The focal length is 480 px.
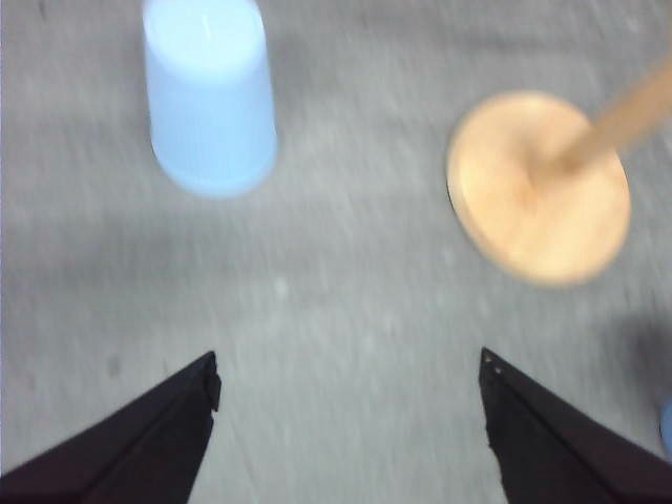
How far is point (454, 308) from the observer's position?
0.344m

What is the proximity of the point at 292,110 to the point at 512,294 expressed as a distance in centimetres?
21.5

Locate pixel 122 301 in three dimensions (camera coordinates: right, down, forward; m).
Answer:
(-0.142, 0.032, 0.300)

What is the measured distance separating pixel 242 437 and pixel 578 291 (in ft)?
0.870

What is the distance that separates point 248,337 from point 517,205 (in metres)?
0.219

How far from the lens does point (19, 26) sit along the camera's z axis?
13.13 inches

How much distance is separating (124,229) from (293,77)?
0.167 metres

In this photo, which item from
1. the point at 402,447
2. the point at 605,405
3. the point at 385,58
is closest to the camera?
the point at 402,447

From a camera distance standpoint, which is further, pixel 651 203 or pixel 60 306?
pixel 651 203

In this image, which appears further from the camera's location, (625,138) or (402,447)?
(402,447)

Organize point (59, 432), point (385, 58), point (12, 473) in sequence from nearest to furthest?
1. point (12, 473)
2. point (59, 432)
3. point (385, 58)

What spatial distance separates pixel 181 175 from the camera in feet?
1.047

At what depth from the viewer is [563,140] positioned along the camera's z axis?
387mm

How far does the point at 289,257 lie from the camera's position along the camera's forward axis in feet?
1.080

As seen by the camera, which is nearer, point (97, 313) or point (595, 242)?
point (97, 313)

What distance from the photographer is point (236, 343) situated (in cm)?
30.7

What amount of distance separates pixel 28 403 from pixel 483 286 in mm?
300

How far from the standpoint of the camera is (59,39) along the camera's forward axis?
13.27 inches

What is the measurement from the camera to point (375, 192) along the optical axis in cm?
35.5

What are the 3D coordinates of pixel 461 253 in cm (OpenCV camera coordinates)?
(8.4, 0.2, 35.6)

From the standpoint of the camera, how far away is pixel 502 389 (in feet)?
0.355

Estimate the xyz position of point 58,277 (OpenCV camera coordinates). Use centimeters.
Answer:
(-18.0, 1.6, 29.6)

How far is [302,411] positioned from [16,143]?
255 millimetres
